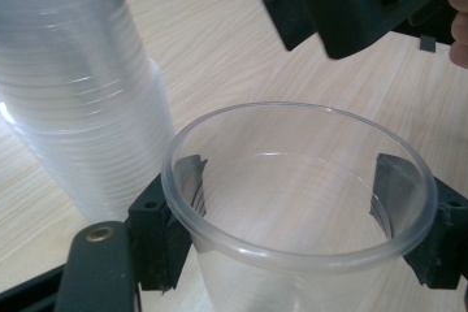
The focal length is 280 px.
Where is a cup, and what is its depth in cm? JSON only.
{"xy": [297, 242], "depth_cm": 17.8}
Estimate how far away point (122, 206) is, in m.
0.160
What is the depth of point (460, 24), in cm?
13.8
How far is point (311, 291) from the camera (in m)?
0.066
